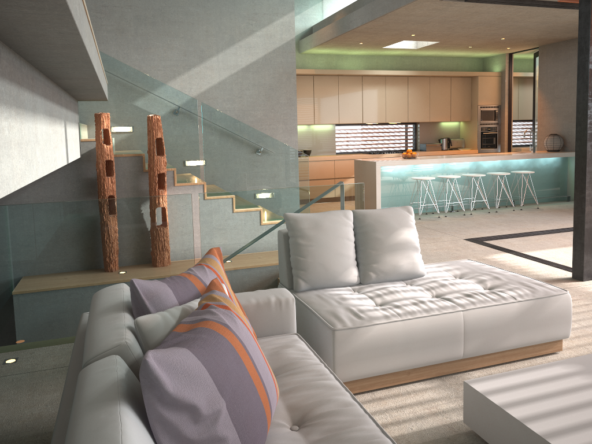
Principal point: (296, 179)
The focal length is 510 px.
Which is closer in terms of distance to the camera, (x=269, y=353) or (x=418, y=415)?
(x=269, y=353)

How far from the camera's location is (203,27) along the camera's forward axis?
699cm

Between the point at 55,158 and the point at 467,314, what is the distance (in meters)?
2.69

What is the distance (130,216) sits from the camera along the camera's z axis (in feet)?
11.7

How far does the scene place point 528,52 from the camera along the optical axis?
10946mm

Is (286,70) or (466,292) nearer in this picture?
(466,292)

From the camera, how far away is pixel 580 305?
3.98 metres

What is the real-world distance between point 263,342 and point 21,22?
1.68 meters

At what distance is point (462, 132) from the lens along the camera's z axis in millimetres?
11490

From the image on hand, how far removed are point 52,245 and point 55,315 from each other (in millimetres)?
482

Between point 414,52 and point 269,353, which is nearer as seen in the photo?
point 269,353

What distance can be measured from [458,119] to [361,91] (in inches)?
93.8

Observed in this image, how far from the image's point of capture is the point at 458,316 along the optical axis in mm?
2841

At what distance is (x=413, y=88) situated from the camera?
420 inches

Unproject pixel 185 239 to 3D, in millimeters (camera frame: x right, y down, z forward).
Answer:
(-802, 439, 3703)

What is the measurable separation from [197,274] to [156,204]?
5.00ft

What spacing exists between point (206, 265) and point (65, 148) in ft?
7.03

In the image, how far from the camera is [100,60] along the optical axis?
3.63 metres

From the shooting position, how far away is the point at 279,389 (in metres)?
2.01

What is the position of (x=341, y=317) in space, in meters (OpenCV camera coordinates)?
(0.25, 0.74, 2.73)

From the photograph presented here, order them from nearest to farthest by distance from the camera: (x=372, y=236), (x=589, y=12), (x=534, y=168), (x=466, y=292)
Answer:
1. (x=466, y=292)
2. (x=372, y=236)
3. (x=589, y=12)
4. (x=534, y=168)

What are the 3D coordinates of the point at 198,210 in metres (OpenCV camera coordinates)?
(-1.10, 0.36, 5.75)

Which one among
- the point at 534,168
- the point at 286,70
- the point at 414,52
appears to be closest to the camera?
the point at 286,70
